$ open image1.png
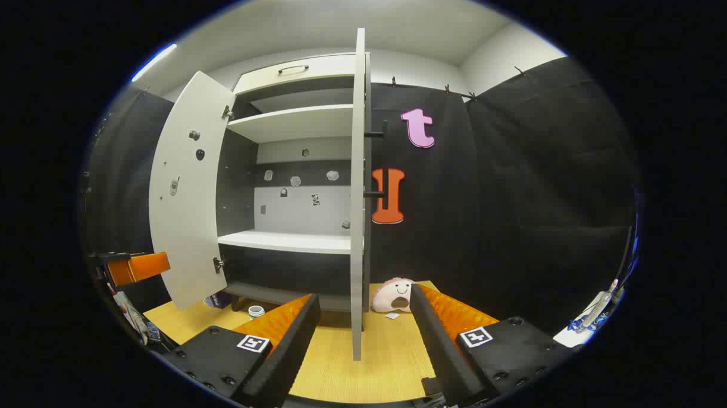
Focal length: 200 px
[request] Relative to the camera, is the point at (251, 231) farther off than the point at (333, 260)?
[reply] Nope
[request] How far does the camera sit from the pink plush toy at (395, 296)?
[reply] 60.9 cm
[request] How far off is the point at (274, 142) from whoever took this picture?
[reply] 74.1 cm
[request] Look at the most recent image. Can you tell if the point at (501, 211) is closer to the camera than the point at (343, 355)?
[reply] Nope
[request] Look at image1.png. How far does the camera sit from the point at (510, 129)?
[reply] 73.8 cm
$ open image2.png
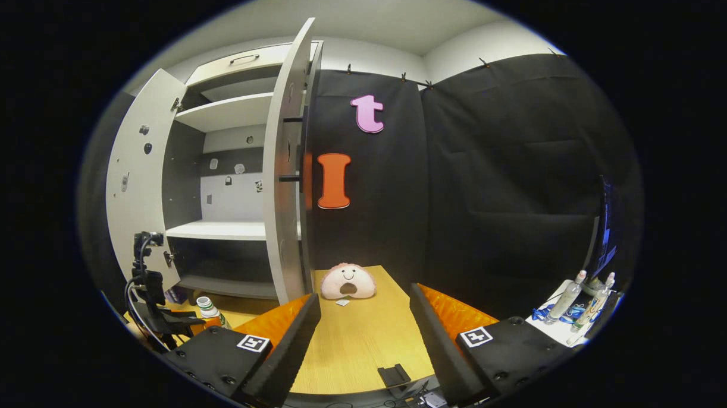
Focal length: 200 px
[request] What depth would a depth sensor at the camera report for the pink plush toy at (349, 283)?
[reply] 64.5 cm
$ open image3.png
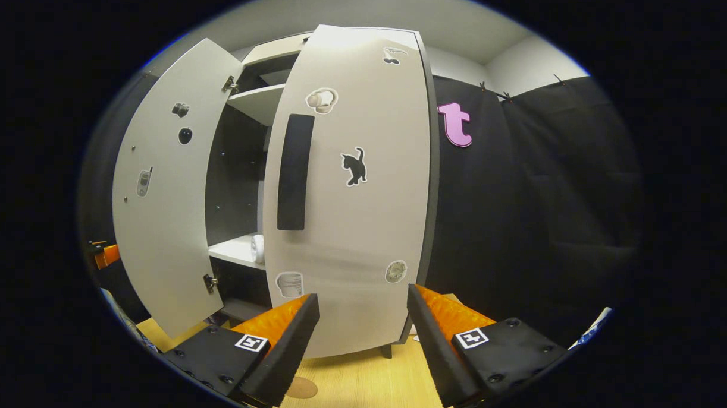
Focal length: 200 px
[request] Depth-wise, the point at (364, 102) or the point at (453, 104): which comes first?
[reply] The point at (364, 102)
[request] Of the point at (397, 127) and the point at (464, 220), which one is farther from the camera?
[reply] The point at (464, 220)
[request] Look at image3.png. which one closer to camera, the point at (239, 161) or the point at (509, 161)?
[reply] The point at (239, 161)
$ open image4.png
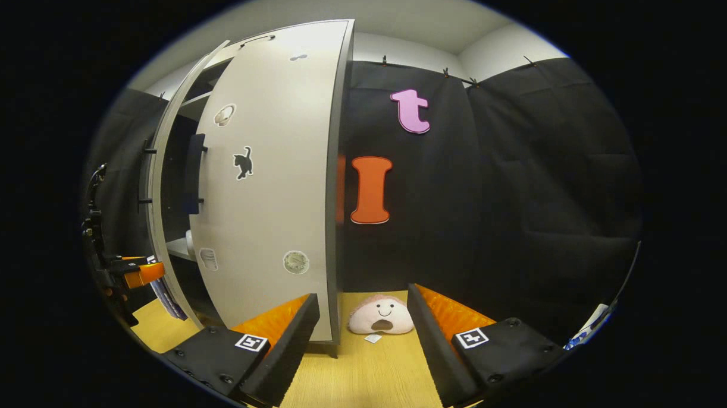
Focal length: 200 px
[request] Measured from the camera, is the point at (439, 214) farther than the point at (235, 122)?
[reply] Yep
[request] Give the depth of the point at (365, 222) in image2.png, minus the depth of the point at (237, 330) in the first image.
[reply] 91.4 cm
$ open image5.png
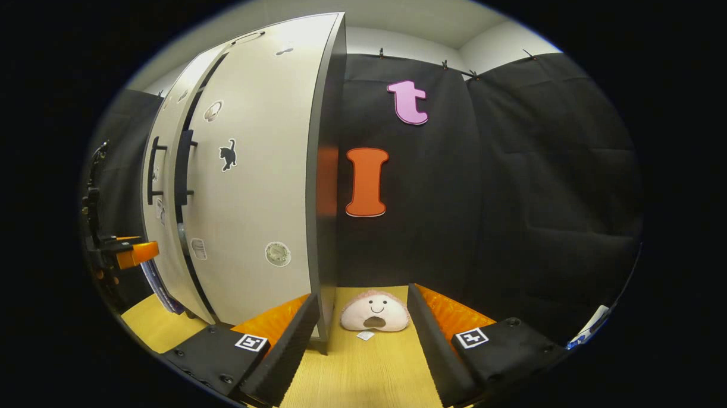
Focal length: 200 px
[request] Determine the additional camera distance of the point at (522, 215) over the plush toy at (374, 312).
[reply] 12.8 cm
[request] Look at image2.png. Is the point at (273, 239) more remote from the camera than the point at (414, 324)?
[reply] Nope
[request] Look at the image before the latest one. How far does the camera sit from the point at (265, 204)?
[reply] 27.0 cm
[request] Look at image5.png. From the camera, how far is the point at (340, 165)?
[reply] 74.1 cm
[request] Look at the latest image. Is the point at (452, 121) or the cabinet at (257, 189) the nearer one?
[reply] The cabinet at (257, 189)
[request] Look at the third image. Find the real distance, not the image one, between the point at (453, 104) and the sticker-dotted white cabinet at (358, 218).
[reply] 91.1 cm
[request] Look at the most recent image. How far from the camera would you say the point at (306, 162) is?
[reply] 27.8 cm
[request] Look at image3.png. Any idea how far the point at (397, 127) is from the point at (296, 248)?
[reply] 27.4 cm
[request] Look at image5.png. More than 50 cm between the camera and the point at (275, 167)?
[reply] Nope
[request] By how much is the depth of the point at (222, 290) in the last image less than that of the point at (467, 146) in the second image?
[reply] 60.6 cm
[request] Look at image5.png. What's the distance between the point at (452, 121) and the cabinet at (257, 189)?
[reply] 88.3 cm
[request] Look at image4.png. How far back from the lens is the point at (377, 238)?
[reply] 79.5 cm
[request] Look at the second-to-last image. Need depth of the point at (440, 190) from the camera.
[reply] 80.6 cm
